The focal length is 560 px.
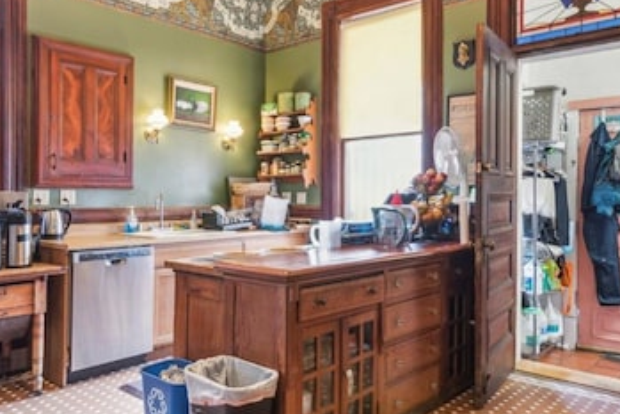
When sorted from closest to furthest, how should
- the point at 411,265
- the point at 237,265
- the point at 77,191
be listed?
the point at 237,265 → the point at 411,265 → the point at 77,191

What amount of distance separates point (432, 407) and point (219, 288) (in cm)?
151

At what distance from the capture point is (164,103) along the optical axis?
482cm

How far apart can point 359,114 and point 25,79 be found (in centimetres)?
270

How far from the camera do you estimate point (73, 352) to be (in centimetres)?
358

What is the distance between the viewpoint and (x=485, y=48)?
3226 millimetres

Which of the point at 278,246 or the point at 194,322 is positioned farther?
the point at 278,246

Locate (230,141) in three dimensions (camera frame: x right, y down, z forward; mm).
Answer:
(-784, -649, 5394)

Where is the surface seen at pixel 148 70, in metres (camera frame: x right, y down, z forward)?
(-1.38, -1.17, 4.66)

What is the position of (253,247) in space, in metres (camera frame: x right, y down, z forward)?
(-0.47, 0.33, 4.63)

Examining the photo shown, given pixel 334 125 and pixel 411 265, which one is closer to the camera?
pixel 411 265

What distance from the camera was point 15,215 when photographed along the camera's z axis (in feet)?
11.2

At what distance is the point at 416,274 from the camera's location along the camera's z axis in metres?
3.04

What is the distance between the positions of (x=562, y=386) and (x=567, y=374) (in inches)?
8.2

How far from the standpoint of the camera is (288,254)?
9.60 ft

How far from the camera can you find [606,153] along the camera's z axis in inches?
173

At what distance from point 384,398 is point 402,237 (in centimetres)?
93

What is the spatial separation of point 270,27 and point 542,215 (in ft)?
10.3

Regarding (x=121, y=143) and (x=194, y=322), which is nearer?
(x=194, y=322)

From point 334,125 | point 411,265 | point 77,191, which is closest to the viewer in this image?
point 411,265

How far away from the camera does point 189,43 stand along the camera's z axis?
497 centimetres

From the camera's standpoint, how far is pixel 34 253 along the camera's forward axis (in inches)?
147

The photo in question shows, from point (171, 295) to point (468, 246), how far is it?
2181mm
